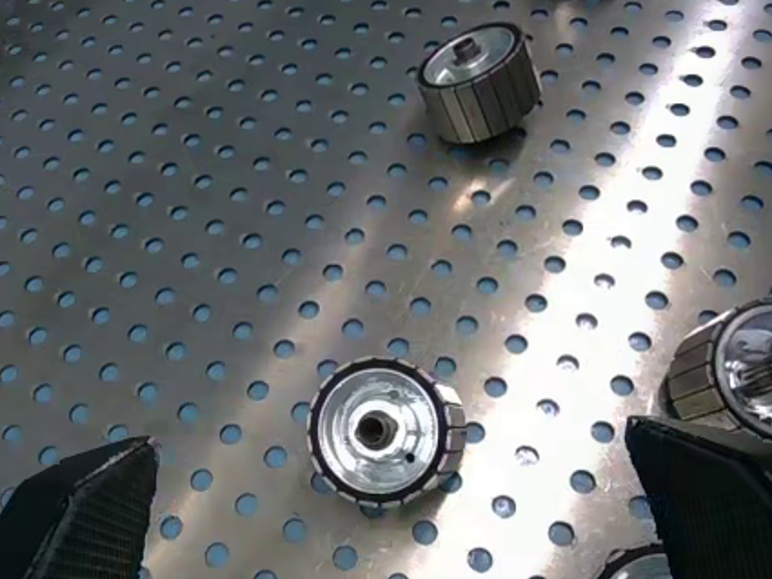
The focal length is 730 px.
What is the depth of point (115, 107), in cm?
31.0
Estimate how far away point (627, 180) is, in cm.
24.5
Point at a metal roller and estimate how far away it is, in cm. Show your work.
Location: (476, 80)
Edge pixels: (425, 106), (531, 63)
Span in the image = √((531 - 425)² + (106 - 63)²) = 114 px
Actual span ≈ 3.7 cm
Distance = focal length × actual span / span in the image = 730 × 3.7 / 114 = 23.7 cm
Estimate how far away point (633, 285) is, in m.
0.226
